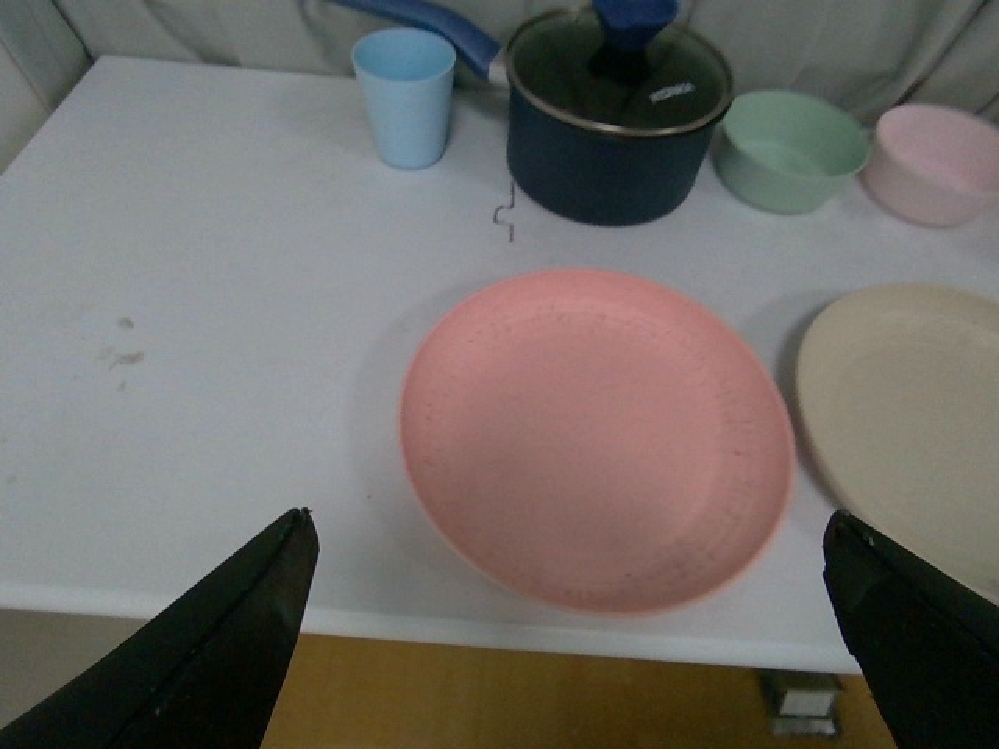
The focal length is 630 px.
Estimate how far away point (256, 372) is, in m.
0.40
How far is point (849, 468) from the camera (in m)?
0.36
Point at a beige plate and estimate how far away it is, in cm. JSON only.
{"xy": [896, 359], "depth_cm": 42.0}
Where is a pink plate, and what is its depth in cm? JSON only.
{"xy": [598, 440], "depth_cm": 38.2}
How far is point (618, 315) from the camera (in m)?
0.43
